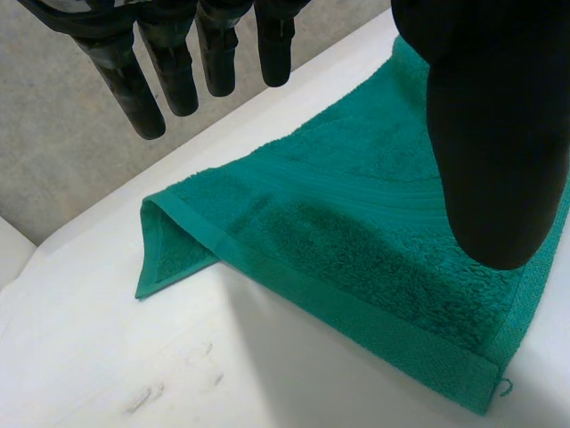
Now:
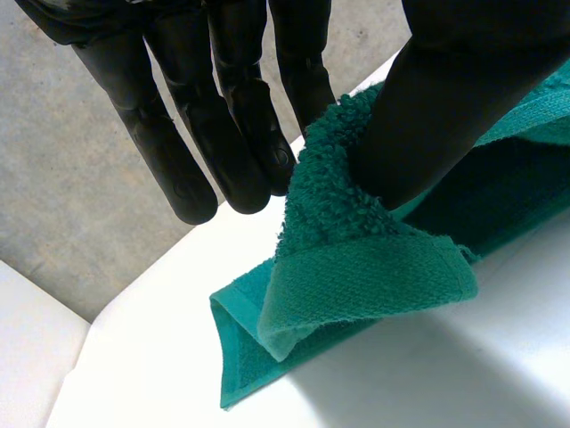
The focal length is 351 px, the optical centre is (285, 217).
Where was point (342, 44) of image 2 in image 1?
[321, 0]
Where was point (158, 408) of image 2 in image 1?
[83, 305]
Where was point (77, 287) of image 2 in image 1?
[25, 209]
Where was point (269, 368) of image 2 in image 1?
[184, 266]
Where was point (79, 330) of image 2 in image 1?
[25, 250]
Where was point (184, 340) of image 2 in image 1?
[119, 252]
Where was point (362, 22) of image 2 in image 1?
out of view
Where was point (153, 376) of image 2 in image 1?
[84, 282]
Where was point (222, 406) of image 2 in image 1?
[136, 296]
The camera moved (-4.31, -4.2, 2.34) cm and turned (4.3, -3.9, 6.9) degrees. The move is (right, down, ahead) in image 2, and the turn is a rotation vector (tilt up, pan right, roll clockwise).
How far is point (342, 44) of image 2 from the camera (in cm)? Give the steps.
Match in image 1: (321, 0)
Lens distortion: small
With the camera's turn undone = (321, 0) rotated by (-4.3, 3.9, -6.9) degrees = (319, 30)
Disparity in x = 319 - 342 = -23 px
Pixels from centre = 319 - 285 = 34 px
Depth = (focal length * move right - pixels from centre * move ahead) / disparity = (351 * (-4.31) - 34 * 2.34) / (-23) = (-1512.81 - 79.56) / (-23) = -1592.37 / (-23) = 69.2 cm
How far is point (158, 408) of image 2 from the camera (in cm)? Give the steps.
Match in image 1: (83, 305)
Lens distortion: small
With the camera's turn undone = (83, 305) rotated by (-4.3, 3.9, -6.9) degrees = (123, 352)
Disparity in y = 352 - 408 = -56 px
Pixels from centre = 352 - 217 = 135 px
Depth = (focal length * move down - pixels from centre * move ahead) / disparity = (351 * (-4.2) - 135 * 2.34) / (-56) = (-1474.2 - 315.9) / (-56) = -1790.1 / (-56) = 32.0 cm
